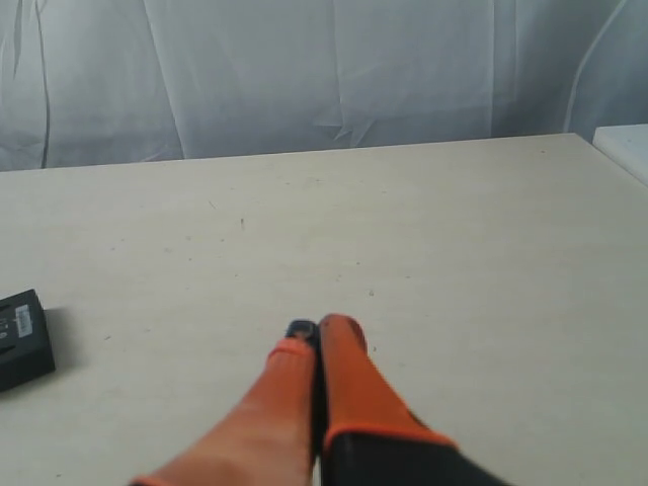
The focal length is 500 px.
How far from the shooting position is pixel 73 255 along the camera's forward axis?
1.665 ft

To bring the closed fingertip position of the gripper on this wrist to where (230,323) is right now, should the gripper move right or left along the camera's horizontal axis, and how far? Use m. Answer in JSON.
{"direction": "left", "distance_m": 0.074}

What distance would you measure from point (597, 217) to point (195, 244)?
40.6cm

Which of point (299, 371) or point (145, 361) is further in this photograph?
point (145, 361)

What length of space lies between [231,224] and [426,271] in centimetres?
21.8

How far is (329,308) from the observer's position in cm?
41.4

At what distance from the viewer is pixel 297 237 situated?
509mm

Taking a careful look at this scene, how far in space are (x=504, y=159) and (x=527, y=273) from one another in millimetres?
239

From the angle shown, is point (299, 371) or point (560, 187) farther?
point (560, 187)

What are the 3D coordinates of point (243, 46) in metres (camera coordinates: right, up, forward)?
(-0.110, 0.247, 0.701)

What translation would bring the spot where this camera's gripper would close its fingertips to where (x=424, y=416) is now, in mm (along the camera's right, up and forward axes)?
(66, -92, 200)

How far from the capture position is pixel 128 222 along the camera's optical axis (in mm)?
560

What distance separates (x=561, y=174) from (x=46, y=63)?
0.709 m

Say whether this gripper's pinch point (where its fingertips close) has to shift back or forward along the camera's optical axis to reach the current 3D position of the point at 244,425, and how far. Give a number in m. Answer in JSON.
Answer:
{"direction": "back", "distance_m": 0.048}

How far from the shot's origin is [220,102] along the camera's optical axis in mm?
745

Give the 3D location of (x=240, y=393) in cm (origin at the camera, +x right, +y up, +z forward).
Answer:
(-5.6, -11.7, 34.5)

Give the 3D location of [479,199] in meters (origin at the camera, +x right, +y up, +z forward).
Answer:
(0.173, 0.025, 0.550)

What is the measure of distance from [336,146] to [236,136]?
0.511 feet

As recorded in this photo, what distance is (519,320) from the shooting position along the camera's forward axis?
0.388 m

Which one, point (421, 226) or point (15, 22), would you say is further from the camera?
point (15, 22)

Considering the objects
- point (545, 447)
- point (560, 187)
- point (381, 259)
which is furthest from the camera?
point (560, 187)

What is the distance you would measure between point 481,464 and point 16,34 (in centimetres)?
77.4

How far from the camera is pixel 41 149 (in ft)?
2.597

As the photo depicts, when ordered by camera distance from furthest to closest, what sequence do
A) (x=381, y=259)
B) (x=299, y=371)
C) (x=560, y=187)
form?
1. (x=560, y=187)
2. (x=381, y=259)
3. (x=299, y=371)

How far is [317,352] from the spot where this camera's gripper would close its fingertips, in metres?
0.025

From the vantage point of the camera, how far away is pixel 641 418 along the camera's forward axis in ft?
1.014

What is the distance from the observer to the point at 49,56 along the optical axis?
716 mm
